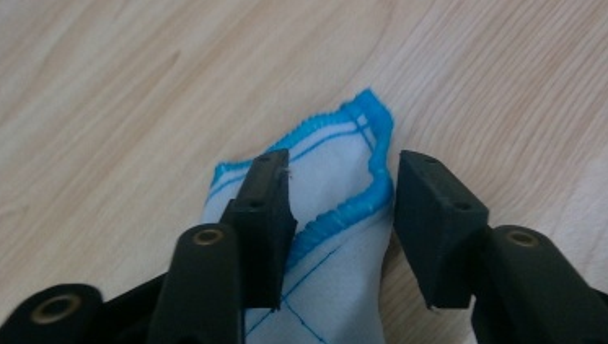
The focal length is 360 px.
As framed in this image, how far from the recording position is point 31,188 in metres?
0.15

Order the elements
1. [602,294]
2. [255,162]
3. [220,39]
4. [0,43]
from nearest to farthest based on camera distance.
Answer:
1. [602,294]
2. [255,162]
3. [220,39]
4. [0,43]

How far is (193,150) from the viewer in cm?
14.2

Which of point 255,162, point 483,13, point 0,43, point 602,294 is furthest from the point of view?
point 0,43

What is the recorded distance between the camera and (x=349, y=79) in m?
0.14

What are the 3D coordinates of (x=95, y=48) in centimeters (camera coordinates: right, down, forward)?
(-10.2, -6.1, 17.3)

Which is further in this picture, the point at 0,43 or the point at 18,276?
the point at 0,43

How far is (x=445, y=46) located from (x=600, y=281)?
90 millimetres

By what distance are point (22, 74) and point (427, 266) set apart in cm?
21.0

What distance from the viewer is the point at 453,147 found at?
11.9cm

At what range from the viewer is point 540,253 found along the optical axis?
0.205ft

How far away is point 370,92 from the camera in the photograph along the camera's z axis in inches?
5.17

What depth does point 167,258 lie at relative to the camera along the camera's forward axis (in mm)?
130

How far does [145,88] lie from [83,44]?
5.0 cm

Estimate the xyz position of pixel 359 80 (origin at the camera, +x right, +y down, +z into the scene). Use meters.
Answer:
(0.021, -0.035, 0.135)

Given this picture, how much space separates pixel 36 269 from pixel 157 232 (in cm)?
5.4

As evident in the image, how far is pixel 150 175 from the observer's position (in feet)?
0.47

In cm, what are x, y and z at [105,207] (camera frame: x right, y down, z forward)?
(-8.0, 1.4, 14.3)

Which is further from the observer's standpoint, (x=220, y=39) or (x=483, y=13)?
(x=220, y=39)

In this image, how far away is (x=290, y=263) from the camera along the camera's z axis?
0.309ft

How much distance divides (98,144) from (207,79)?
2.18 inches

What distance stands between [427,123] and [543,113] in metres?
0.04

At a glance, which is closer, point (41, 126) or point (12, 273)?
point (12, 273)
